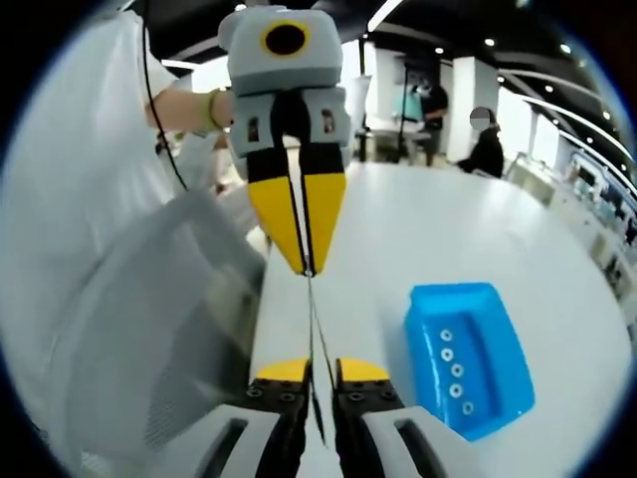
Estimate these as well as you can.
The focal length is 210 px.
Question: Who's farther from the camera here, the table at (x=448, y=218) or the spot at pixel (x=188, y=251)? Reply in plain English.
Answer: Of the table at (x=448, y=218) and the spot at pixel (x=188, y=251), the more remote from the camera is the table at (x=448, y=218).

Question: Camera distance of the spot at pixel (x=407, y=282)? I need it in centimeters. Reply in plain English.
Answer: The estimated depth of the spot at pixel (x=407, y=282) from the camera is 28.3cm.

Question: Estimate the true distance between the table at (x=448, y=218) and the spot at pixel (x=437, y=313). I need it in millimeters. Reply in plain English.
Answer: The distance separating the table at (x=448, y=218) and the spot at pixel (x=437, y=313) is roughly 290mm.

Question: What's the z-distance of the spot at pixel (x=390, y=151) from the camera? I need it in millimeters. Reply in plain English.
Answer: The spot at pixel (x=390, y=151) sits 2210mm from the camera.

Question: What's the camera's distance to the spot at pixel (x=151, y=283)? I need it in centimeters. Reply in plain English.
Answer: Looking through the camera, the spot at pixel (x=151, y=283) is about 16.4cm away.

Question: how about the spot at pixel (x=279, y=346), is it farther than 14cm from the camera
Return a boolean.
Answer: true

